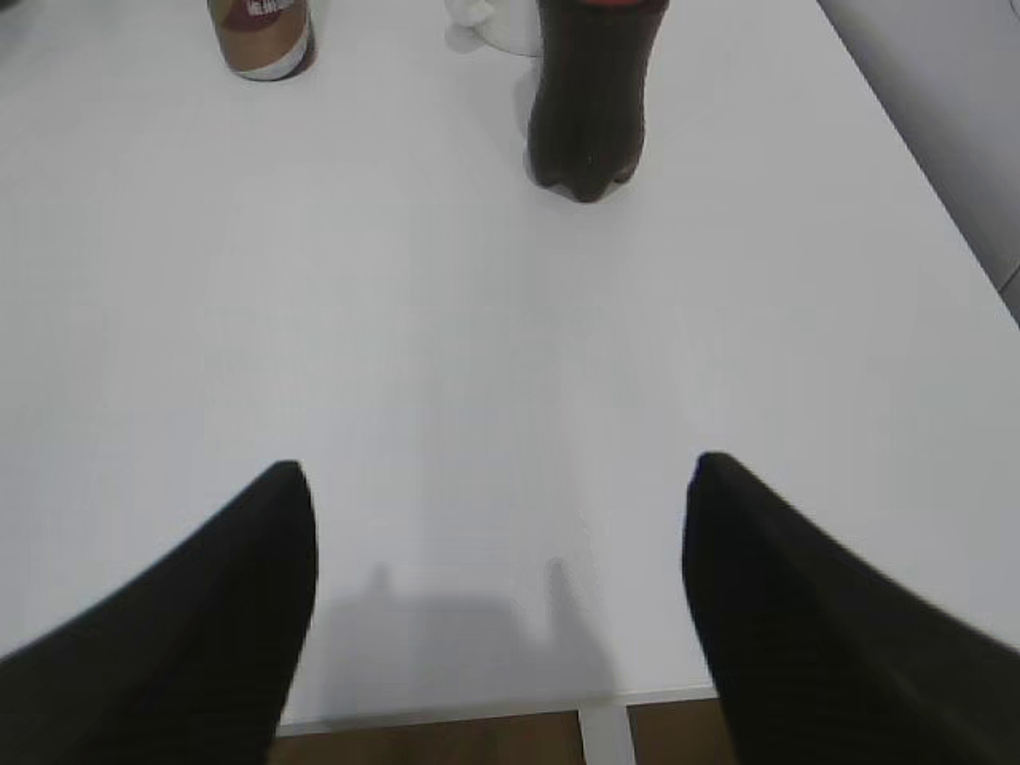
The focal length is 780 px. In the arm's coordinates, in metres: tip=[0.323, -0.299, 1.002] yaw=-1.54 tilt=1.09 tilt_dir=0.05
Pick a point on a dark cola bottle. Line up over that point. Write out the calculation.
Dark cola bottle: pixel (593, 99)
Where the gripper would land: (520, 758)
Error right in the picture ≈ 0.042 m
Error up in the picture ≈ 0.255 m
Picture right, in the arm's axes = (cos(yaw), sin(yaw)) = (cos(-1.54), sin(-1.54)) = (0.031, -1.000)
Picture up, in the arm's axes = (-sin(yaw), cos(yaw)) = (1.000, 0.031)
Move = error right * picture right + error up * picture up = 0.042 * (0.031, -1.000) + 0.255 * (1.000, 0.031) = (0.256, -0.034) m
Goal = tip + move = (0.323, -0.299) + (0.256, -0.034) = (0.579, -0.333) m
Distance to move = sqrt(0.256^2 + (-0.034)^2) = 0.258 m
Lined up before moving (within 0.02 m)? 0.258 >= 0.02, so no
